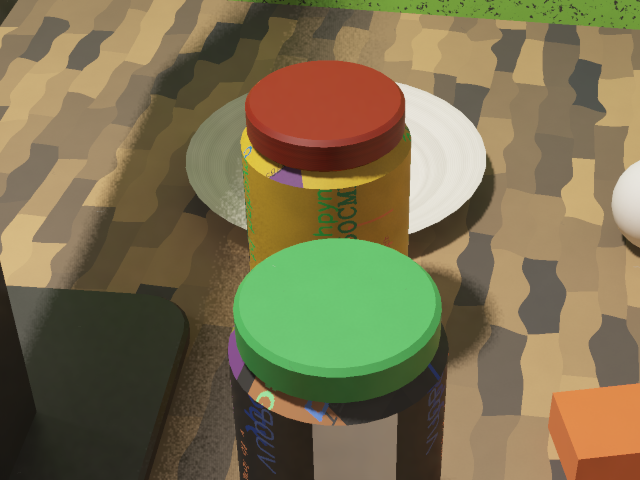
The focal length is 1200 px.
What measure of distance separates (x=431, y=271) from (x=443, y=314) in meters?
0.03

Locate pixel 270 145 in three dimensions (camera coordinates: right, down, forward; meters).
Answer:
(-0.020, -0.037, 0.472)

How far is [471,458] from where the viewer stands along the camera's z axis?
1.649ft

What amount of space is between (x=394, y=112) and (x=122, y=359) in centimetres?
17.0

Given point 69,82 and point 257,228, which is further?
point 69,82

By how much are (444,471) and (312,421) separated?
0.14 m

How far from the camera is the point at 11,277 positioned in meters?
0.60

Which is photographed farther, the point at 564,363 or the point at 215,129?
the point at 215,129

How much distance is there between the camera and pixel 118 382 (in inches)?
20.80

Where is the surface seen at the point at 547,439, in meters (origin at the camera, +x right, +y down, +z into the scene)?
(0.097, 0.085, 0.510)

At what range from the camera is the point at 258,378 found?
381 mm

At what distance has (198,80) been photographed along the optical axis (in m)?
0.75

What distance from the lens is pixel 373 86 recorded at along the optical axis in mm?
493

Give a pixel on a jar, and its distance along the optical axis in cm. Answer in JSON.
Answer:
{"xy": [338, 365], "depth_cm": 36.2}

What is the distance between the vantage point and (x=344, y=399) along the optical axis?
0.37 meters

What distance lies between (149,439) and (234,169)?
20.0 cm

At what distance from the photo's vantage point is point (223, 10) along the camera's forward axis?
0.82 metres

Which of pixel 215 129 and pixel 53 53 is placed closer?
pixel 215 129
